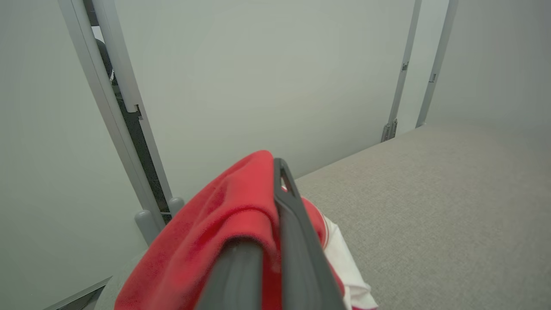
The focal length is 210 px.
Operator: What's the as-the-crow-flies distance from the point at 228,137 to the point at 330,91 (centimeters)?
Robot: 39.5 cm.
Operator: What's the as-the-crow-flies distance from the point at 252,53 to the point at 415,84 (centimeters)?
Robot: 78.7 cm.
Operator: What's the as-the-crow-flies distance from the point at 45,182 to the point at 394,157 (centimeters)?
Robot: 72.9 cm.
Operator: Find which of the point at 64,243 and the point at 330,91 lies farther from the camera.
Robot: The point at 330,91.
